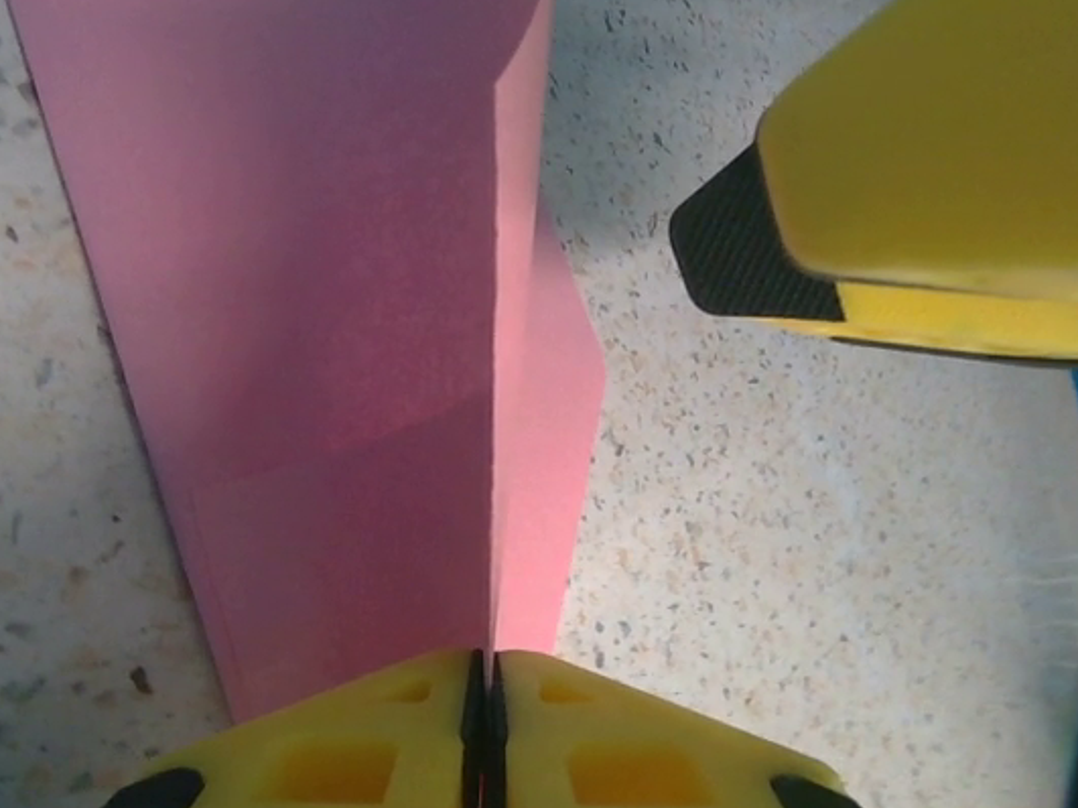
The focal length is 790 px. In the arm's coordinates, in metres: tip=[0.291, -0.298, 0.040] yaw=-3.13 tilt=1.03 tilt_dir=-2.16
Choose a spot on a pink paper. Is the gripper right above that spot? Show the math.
Pink paper: pixel (333, 279)
Spot straight below the gripper: (348, 682)
Offset right in the picture ~ -0.009 m
Offset up in the picture ~ 0.060 m
Picture right, in the arm's axes = (cos(yaw), sin(yaw)) = (cos(-3.13), sin(-3.13)) = (-1.000, -0.012)
Picture up, in the arm's axes = (-sin(yaw), cos(yaw)) = (0.012, -1.000)
Move = offset right * picture right + offset up * picture up = -0.009 * (-1.000, -0.012) + 0.060 * (0.012, -1.000) = (0.010, -0.060) m
Goal = tip + move = (0.291, -0.298) + (0.010, -0.060) = (0.301, -0.358) m
Length of the move = sqrt(0.010**2 + (-0.060)**2) = 0.061 m
Lined up (within 0.02 m)? 0.061 >= 0.02, so no
